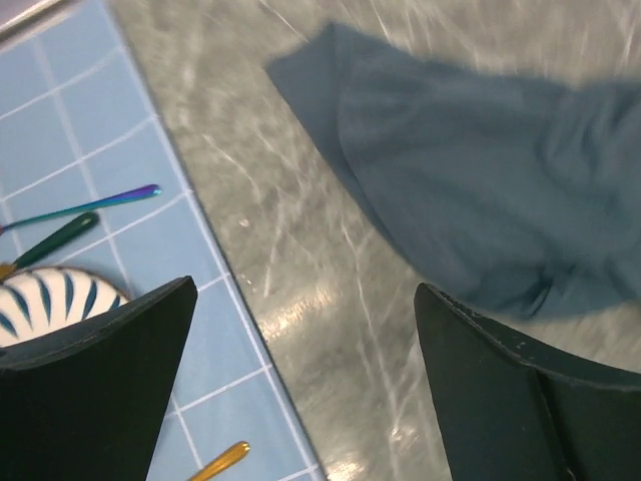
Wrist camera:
<question>From the viewpoint of someone looking out from the camera, is the light blue checked placemat at pixel x=83, y=139 on their right or left?</question>
<answer>left</answer>
<question>To keep clear of the gold handle at pixel x=238, y=450, which way should the gripper head, left or right, from the camera's view?</question>
<answer>right</answer>
